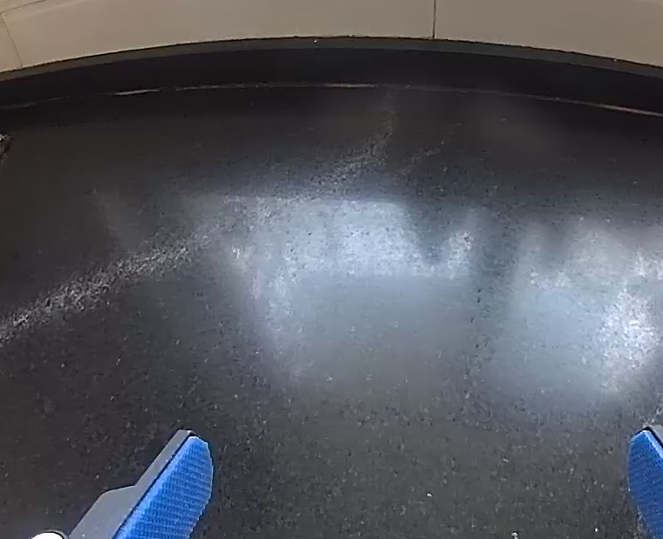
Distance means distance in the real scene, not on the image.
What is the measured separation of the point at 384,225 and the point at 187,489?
0.896 ft

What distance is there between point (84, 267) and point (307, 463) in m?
0.224

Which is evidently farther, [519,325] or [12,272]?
[12,272]

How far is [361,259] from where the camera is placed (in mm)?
343

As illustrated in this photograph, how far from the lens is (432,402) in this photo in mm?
282

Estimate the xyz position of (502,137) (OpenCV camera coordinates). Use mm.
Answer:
(131, -104, 394)

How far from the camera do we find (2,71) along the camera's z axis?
19.94 inches

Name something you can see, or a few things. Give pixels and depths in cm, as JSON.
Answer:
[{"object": "black speckled countertop", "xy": [413, 278], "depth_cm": 32.9}]

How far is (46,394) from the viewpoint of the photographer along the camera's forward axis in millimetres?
313

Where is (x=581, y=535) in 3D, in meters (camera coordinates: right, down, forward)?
(0.124, 0.136, 0.226)

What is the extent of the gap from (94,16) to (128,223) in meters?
0.228

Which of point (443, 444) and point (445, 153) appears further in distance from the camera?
point (445, 153)

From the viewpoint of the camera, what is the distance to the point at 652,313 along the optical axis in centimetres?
29.2

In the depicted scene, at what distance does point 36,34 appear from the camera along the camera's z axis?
462mm

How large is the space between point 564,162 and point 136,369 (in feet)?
1.103

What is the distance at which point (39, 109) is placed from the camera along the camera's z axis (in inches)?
20.21

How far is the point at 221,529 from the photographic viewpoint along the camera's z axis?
25.5 centimetres

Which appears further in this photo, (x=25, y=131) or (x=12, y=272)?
(x=25, y=131)
